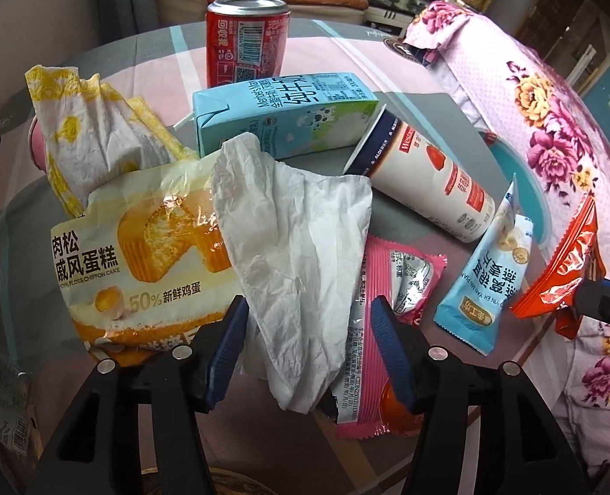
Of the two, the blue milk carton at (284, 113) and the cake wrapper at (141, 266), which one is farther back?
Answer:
blue milk carton
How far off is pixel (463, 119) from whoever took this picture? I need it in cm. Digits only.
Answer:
26.3
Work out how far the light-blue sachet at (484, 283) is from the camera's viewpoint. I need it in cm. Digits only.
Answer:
15.7
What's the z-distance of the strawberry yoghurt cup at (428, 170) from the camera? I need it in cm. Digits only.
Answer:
14.9
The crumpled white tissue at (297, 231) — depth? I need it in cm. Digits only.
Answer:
12.9
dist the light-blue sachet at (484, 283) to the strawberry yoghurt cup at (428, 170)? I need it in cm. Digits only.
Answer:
9.0
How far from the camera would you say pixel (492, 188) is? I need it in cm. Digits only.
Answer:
22.5
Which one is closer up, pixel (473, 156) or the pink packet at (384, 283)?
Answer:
pink packet at (384, 283)
